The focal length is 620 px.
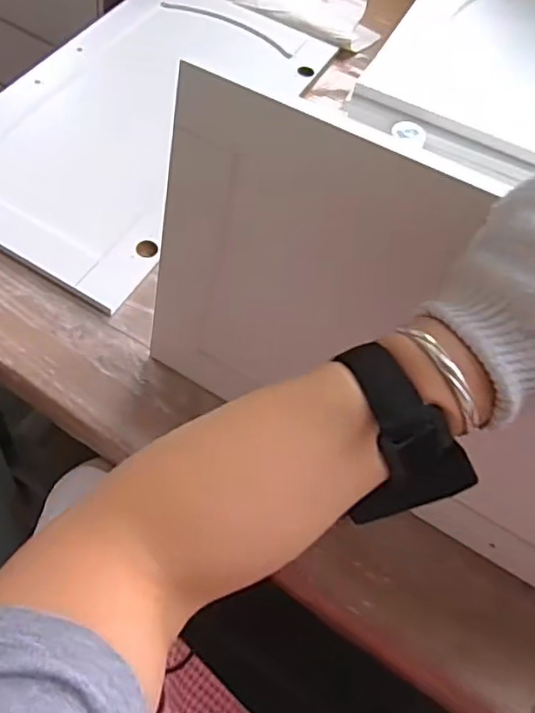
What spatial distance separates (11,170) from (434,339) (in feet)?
1.97

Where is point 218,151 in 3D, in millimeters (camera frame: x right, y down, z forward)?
(-34, -139, 406)

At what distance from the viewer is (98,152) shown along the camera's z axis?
743 millimetres

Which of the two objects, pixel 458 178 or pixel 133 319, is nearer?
pixel 458 178

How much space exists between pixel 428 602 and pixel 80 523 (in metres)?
0.38

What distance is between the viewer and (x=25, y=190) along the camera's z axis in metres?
0.71

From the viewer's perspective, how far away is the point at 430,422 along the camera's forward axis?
0.32 meters

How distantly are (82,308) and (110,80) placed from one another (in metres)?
0.36

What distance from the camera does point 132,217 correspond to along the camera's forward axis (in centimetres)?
70.3

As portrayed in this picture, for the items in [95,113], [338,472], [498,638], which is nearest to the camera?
[338,472]

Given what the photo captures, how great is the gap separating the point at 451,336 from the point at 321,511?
0.353 feet

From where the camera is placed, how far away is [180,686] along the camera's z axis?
0.65 m

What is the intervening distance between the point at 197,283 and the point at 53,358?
199 millimetres

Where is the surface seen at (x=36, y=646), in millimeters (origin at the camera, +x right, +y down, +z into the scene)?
(-85, 104, 230)

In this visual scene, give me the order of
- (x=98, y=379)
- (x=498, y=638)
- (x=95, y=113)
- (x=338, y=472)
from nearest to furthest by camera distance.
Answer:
1. (x=338, y=472)
2. (x=498, y=638)
3. (x=98, y=379)
4. (x=95, y=113)

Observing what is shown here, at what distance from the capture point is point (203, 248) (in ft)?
1.56

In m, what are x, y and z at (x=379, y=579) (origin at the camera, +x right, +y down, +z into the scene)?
(0.089, 0.186, 0.580)

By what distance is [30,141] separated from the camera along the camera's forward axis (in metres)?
0.74

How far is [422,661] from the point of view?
56.5 centimetres

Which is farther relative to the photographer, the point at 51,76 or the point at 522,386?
the point at 51,76

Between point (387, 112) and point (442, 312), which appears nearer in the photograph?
point (442, 312)

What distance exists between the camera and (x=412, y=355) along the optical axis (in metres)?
0.33

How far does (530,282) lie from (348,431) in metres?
0.11
